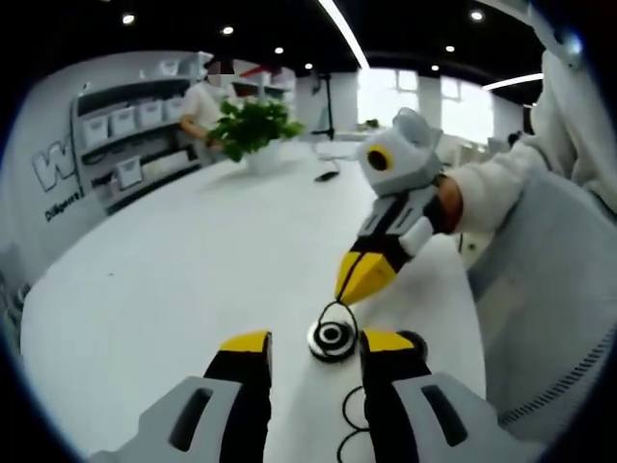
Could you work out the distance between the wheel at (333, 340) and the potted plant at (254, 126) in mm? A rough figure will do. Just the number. 684
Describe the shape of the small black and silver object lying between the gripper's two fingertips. It is round, like a small ring or disc.
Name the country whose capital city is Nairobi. Nairobi is the capital of Kenya.
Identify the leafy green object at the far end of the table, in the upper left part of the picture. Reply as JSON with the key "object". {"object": "potted plant"}
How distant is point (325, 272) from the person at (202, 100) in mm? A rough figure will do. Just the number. 1569
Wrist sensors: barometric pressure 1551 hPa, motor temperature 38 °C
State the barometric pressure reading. The barometric pressure reading is 1551 hPa.
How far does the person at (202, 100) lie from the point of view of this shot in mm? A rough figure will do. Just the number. 1105
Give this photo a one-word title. Teamwork
